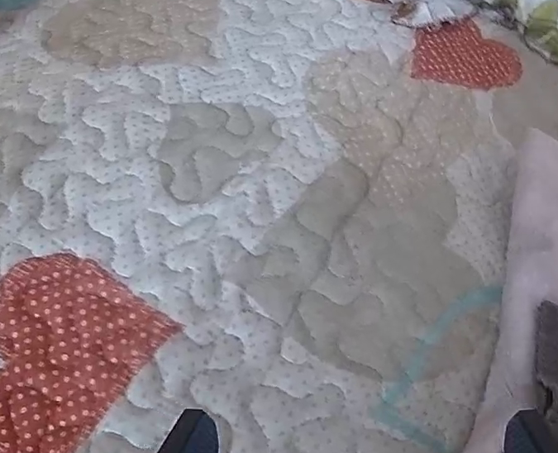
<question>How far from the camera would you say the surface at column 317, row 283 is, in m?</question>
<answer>0.218 m.</answer>
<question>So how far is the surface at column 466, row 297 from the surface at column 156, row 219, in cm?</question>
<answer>14.7 cm.</answer>
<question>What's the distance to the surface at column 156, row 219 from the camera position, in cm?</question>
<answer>22.3 cm.</answer>
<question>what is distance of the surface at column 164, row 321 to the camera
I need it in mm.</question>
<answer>194 mm.</answer>
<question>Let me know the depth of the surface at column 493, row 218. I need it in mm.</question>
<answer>256 mm.</answer>
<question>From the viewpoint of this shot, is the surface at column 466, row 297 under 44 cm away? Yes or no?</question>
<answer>Yes.</answer>
